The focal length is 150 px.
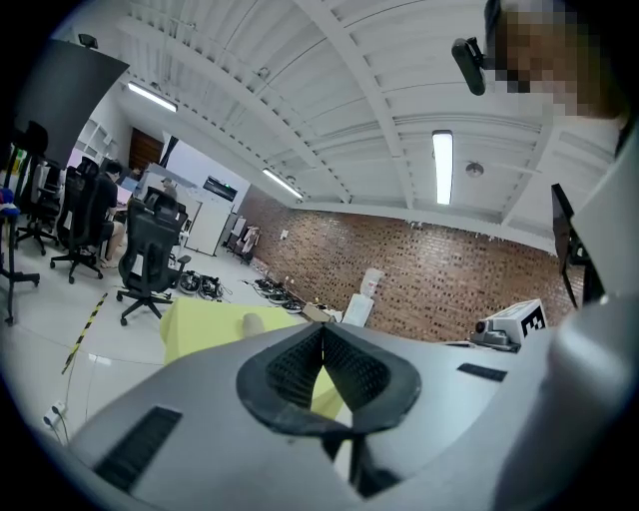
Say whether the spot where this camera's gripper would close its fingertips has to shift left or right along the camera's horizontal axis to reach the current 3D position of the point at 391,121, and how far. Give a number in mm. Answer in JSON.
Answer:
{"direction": "right", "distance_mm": 813}

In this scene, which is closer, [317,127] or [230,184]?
[317,127]

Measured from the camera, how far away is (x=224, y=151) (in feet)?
9.46

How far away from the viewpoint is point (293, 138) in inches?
83.34

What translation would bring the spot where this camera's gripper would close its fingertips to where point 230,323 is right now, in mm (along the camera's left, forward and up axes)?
(380, 426, -261)

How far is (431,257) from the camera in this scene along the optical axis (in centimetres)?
213.4

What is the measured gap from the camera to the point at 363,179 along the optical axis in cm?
270.3

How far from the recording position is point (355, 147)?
2.00 m

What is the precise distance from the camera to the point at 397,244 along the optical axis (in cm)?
256.1

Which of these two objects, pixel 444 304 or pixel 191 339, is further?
pixel 444 304

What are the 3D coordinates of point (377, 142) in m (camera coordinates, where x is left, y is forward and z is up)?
(-0.803, 1.734, 1.466)

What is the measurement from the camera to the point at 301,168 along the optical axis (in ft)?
10.33

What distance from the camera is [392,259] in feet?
8.31

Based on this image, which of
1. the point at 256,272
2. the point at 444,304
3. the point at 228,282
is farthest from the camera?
the point at 256,272

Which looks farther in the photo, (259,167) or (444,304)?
(259,167)

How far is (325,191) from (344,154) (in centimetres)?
163.0

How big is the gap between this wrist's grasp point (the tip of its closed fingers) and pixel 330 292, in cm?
309.6

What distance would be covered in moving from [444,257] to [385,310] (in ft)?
4.29

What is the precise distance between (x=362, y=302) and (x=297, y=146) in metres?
2.83

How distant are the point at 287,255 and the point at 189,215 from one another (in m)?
3.13

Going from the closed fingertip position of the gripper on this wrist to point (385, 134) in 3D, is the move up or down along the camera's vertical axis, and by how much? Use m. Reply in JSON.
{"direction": "up", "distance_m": 1.342}

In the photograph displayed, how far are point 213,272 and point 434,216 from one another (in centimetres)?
452.8

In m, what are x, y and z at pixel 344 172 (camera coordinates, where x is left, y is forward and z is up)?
(-0.499, 2.722, 1.495)

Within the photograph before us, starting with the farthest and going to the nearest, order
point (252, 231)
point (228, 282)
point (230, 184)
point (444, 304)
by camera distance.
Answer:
point (230, 184) > point (252, 231) > point (228, 282) > point (444, 304)

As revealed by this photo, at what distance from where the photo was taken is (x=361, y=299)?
92.48 inches

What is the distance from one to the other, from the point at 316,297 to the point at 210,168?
7.13m

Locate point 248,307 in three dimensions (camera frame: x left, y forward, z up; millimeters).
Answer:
(390, 747, -325)
